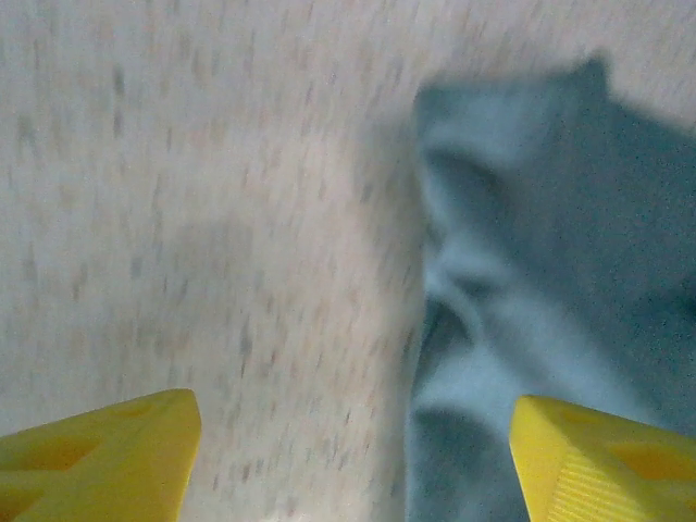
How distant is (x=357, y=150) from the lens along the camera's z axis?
0.459 feet

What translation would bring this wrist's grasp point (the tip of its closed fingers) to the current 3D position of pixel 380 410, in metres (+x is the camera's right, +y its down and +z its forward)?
(0.010, 0.017, 0.051)

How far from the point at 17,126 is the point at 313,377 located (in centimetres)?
10.8

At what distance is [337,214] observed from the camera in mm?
138

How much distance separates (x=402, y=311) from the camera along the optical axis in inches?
5.75

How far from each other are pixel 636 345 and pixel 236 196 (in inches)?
6.43

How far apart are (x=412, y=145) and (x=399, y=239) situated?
0.033 meters

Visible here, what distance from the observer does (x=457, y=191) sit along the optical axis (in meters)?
0.142

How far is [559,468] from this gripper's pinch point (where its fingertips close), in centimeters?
4.1

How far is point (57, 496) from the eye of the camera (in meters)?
0.055

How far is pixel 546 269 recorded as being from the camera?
15.3cm

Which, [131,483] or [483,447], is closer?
[131,483]

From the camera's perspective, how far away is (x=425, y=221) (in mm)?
148

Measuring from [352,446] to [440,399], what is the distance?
1.32 inches

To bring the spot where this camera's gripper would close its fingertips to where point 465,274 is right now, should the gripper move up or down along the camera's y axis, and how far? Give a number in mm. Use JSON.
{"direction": "up", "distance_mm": 29}

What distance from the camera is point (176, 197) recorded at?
4.83 inches

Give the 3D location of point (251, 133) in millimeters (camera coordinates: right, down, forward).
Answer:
(-29, -39, 129)

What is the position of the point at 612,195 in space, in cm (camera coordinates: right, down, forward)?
(10.9, -2.7, 17.2)

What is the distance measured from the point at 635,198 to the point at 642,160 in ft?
0.055

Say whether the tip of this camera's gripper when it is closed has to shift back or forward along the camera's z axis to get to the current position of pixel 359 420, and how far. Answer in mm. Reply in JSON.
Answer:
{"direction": "forward", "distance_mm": 49}

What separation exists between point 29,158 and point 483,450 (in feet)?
0.540

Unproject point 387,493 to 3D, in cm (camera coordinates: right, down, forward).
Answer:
(1.4, 8.0, 14.5)

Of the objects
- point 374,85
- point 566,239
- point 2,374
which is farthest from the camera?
point 566,239

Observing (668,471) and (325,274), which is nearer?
(668,471)

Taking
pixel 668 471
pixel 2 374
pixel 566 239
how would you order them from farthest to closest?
pixel 566 239 → pixel 2 374 → pixel 668 471

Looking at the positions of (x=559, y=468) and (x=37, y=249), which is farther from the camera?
(x=37, y=249)

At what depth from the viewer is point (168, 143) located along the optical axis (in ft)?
0.398
